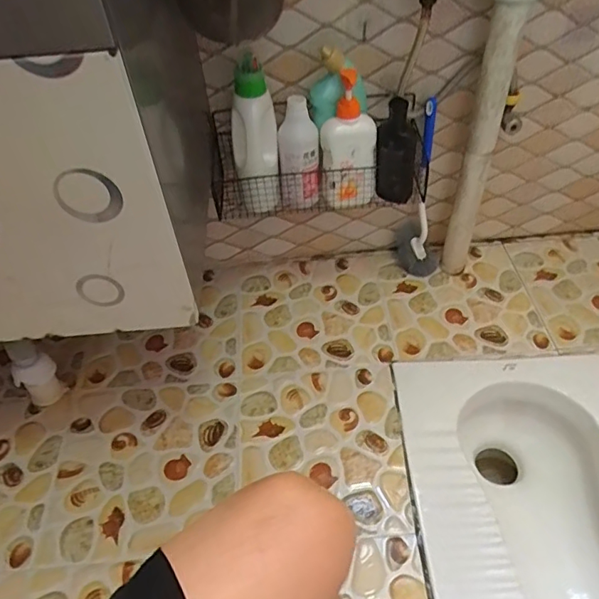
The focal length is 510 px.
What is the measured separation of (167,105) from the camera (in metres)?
0.778

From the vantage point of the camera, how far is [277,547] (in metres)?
0.421

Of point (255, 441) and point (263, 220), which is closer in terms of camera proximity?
point (255, 441)

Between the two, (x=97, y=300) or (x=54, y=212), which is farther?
(x=97, y=300)

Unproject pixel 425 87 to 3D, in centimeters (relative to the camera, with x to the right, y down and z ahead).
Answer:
(21.3, -36.0, 86.5)

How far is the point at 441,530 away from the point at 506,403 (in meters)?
0.287

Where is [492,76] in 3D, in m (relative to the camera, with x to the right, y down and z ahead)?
(0.296, -0.342, 0.780)

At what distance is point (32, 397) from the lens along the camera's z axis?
930 mm

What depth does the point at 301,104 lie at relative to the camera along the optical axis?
759 millimetres

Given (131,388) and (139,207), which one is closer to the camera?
(139,207)

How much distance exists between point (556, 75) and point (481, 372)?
1.731 feet

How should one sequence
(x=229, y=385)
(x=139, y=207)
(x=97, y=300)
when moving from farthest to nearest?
(x=229, y=385), (x=97, y=300), (x=139, y=207)

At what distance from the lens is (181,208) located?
86.3cm

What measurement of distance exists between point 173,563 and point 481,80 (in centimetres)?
79.4

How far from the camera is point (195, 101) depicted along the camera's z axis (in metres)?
0.815

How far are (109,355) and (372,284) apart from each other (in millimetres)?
546

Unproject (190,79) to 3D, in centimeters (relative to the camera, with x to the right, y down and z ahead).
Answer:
(-16.4, -33.0, 76.4)

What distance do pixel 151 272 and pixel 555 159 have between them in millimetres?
840

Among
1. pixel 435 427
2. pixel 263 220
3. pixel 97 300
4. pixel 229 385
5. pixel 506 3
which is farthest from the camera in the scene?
pixel 263 220

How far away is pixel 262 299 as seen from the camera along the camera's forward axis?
1060 mm

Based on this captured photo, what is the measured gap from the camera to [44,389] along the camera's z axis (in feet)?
3.011

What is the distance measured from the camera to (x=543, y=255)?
1.108 metres

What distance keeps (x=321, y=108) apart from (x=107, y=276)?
1.477ft
